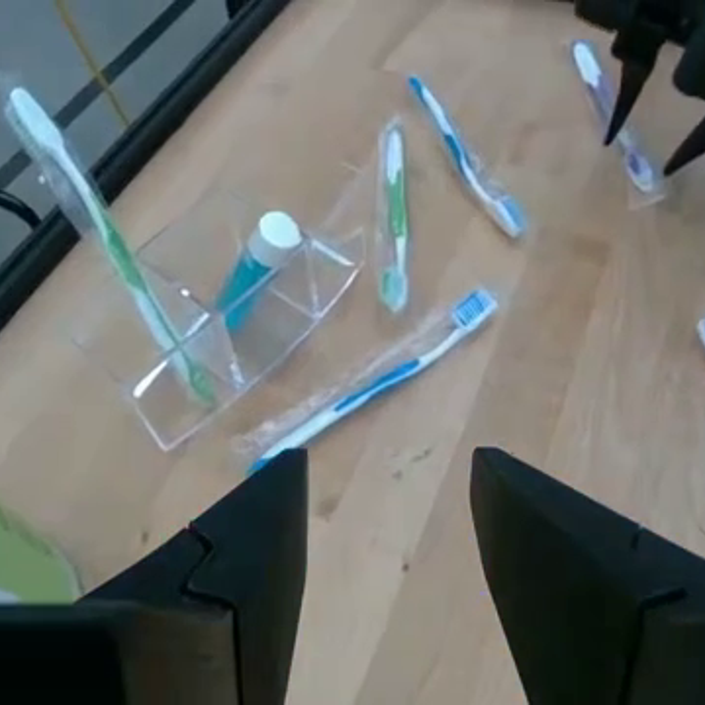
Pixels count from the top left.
Input: To move the view from the blue tube located at column 251, row 265 over to the green toothbrush located at column 120, row 255, should the frame pan left or right?
Output: left
Input: Would a rule saying the gripper must be to the right of the green toothbrush located at column 120, row 255, in the camera's view, be satisfied?
Output: yes
